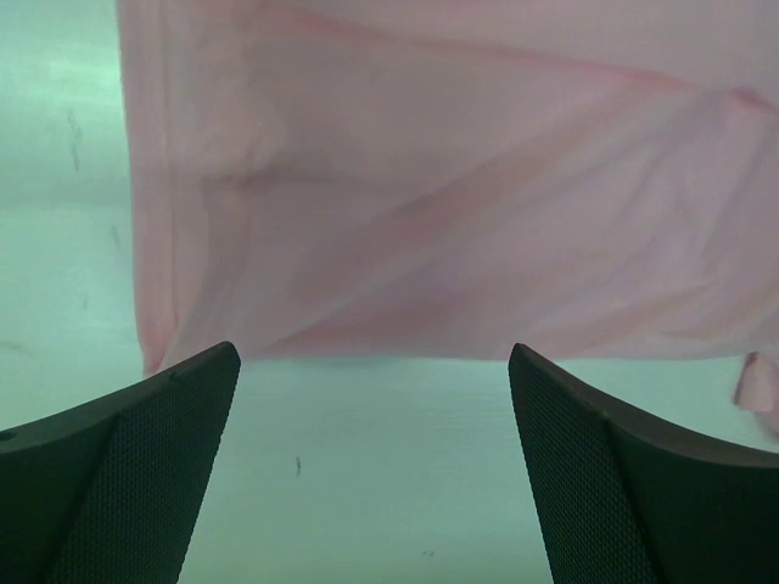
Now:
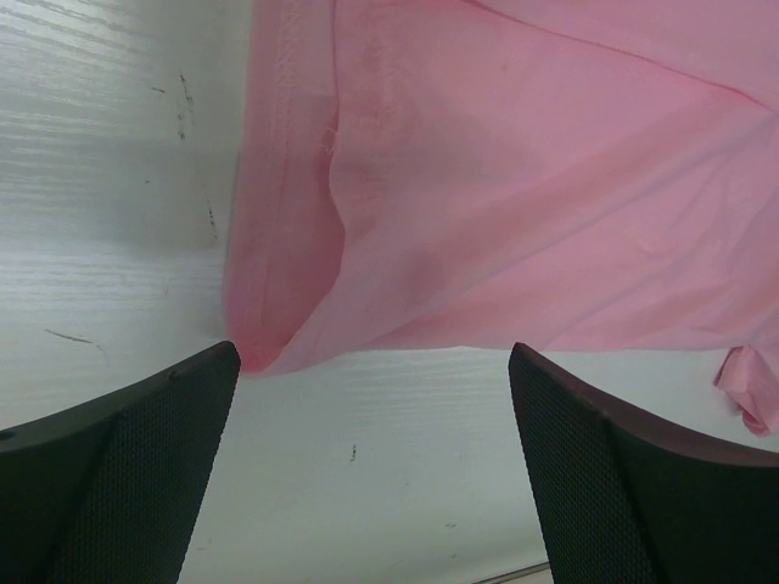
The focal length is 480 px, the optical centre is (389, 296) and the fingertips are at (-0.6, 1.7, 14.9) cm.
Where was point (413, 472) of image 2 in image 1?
[371, 487]
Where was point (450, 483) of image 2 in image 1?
[416, 501]
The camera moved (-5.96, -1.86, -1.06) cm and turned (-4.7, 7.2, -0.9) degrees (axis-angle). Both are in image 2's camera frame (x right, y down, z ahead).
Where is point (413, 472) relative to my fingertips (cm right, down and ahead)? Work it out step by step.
In image 1: (371, 487)
Lens distortion: small
With the camera's turn undone = (371, 487) rotated by (4.7, -7.2, 0.9) degrees = (309, 444)
Shift in x = 309 − 413 = -104 px
Pixels from centre = 309 − 389 = -80 px
Depth = (focal length × move right − pixels from centre × move ahead) ÷ shift = (480 × (-5.96) − (-80) × (-1.06)) ÷ (-104) = (-2860.8 − 84.8) ÷ (-104) = -2945.6 ÷ (-104) = 28.3 cm
Right of the camera = (x − centre x) × depth ÷ focal length = (413 − 389) × 28.3 ÷ 480 = 1.4 cm
Down from the camera = (y − centre y) × depth ÷ focal length = (472 − 296) × 28.3 ÷ 480 = 10.4 cm
Offset = (right, down, depth) − fingertips = (1.4, 10.4, 28.3) − (-0.6, 1.7, 14.9) = (2.0, 8.7, 13.4) cm
Is that point where the fingertips would close? no
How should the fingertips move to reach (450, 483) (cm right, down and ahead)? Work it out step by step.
In image 1: (416, 501)
Lens distortion: small
With the camera's turn undone = (416, 501) rotated by (4.7, -7.2, 0.9) degrees = (353, 456)
Shift in x = 353 − 450 = -97 px
Pixels from centre = 353 − 389 = -36 px
Depth = (focal length × move right − pixels from centre × move ahead) ÷ shift = (480 × (-5.96) − (-36) × (-1.06)) ÷ (-97) = (-2860.8 − 38.16) ÷ (-97) = -2898.96 ÷ (-97) = 29.9 cm
Right of the camera = (x − centre x) × depth ÷ focal length = (450 − 389) × 29.9 ÷ 480 = 3.8 cm
Down from the camera = (y − centre y) × depth ÷ focal length = (483 − 296) × 29.9 ÷ 480 = 11.6 cm
Offset = (right, down, depth) − fingertips = (3.8, 11.6, 29.9) − (-0.6, 1.7, 14.9) = (4.4, 9.9, 15.0) cm
Is that point where the fingertips would close? no
